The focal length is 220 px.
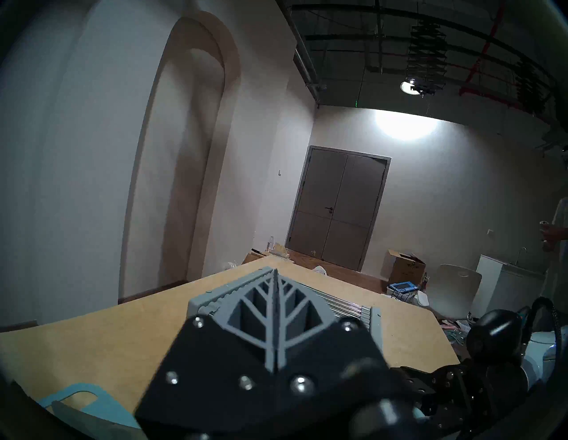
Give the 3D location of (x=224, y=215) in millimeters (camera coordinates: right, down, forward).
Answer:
(-516, -31, 2051)

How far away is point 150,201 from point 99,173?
0.540m

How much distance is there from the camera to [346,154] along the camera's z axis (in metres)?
4.006

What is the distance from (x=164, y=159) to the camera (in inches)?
61.07

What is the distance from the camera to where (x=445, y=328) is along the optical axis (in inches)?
79.51

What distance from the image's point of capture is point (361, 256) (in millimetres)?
3835

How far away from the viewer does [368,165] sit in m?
3.838

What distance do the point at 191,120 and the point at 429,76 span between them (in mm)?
1928

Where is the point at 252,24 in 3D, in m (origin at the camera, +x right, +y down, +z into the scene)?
(-0.237, -1.763, 1.707)

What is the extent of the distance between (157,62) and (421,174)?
3.995 meters

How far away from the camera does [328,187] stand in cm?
411.8

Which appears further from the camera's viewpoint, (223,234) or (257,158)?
(257,158)

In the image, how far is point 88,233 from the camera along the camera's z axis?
100.7 centimetres

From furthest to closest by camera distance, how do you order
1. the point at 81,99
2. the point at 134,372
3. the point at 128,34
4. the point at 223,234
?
the point at 223,234
the point at 128,34
the point at 81,99
the point at 134,372

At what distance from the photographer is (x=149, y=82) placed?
1.101 metres

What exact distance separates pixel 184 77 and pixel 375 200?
3426 millimetres

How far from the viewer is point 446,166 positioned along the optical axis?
3.334 m

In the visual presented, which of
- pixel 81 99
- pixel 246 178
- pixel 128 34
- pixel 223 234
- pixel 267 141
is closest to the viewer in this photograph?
pixel 81 99

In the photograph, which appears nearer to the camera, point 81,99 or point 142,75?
point 81,99

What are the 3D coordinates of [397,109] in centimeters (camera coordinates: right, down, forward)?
(241.0, -220.4, 403.3)

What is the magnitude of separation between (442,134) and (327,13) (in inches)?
110.46

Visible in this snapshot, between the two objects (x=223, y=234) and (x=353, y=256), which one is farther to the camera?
(x=353, y=256)

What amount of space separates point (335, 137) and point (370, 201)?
4.702ft
